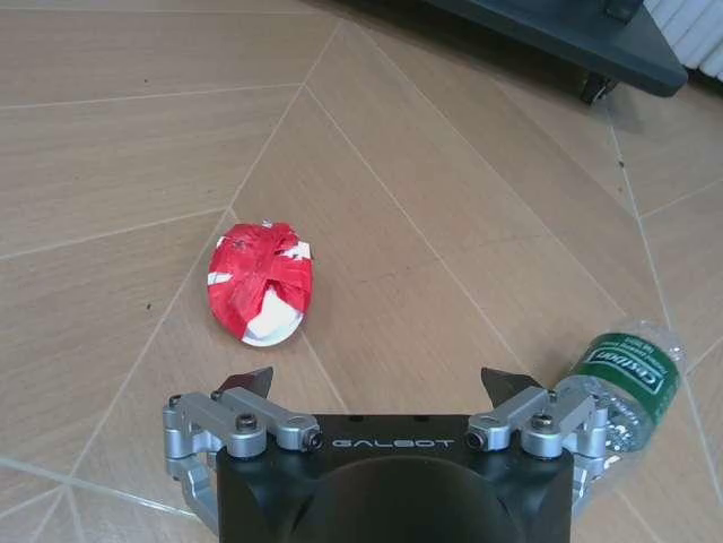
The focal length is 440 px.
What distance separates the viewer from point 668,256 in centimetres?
48.0

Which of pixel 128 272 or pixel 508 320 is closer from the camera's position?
pixel 128 272

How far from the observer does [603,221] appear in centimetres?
48.2

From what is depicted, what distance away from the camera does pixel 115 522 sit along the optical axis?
0.210 metres

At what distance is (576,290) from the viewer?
40.3 cm

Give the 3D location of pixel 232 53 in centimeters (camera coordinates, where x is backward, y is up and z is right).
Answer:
(-46.0, 23.0, -13.0)

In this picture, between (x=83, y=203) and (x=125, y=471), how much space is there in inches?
7.28

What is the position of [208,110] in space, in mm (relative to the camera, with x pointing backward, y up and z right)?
(-398, 148, -134)

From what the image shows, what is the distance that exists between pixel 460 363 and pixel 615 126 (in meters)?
0.514

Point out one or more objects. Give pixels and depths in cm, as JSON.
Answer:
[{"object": "bottle", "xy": [624, 379], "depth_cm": 27.9}, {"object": "red wrapper", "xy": [261, 282], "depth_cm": 27.1}]

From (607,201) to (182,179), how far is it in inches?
17.89

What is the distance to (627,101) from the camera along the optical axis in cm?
70.3

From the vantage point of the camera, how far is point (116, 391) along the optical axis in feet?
0.796

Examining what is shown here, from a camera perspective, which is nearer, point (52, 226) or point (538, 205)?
point (52, 226)

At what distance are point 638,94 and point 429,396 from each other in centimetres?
71.4

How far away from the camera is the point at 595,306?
398mm

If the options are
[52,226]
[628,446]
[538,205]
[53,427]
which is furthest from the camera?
[538,205]

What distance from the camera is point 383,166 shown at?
424 millimetres
